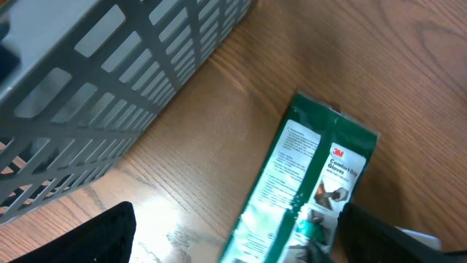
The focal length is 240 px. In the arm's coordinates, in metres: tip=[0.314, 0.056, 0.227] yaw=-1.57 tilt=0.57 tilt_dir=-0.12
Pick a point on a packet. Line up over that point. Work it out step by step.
Packet: pixel (323, 145)
Spot straight below the gripper: (220, 175)
Gap right in the image ≈ 0.144 m
Gap up in the image ≈ 0.042 m
Image right, in the arm's axes = (cos(yaw), sin(yaw)) = (cos(-1.57), sin(-1.57)) = (0.001, -1.000)
Image up, in the arm's axes = (-sin(yaw), cos(yaw)) = (1.000, 0.001)
Move = gap right × image right + gap up × image up = 0.144 × (0.001, -1.000) + 0.042 × (1.000, 0.001) = (0.042, -0.144) m
Goal = tip + move = (0.314, 0.056) + (0.042, -0.144) = (0.356, -0.088) m
Distance to move = √(0.042² + (-0.144)²) = 0.150 m
Lined up before the move (within 0.02 m)? 0.150 ≥ 0.02, so no
